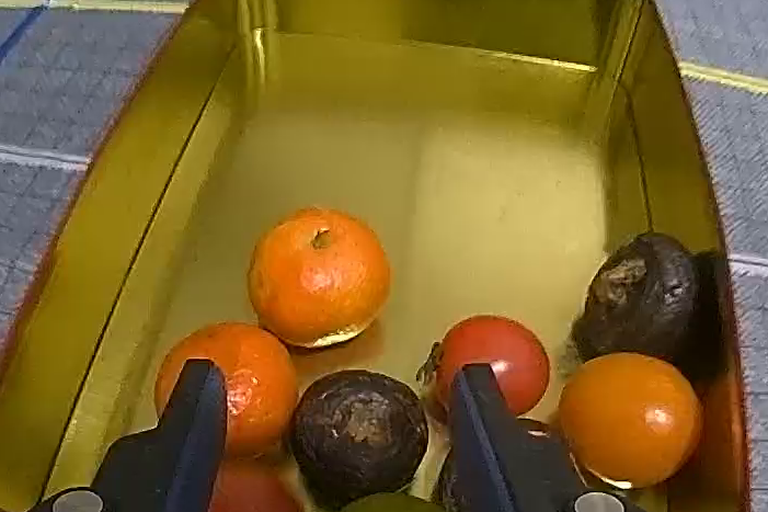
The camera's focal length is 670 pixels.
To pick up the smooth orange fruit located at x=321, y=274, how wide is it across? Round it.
0.04 meters

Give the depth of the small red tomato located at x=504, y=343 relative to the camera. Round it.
0.17 meters

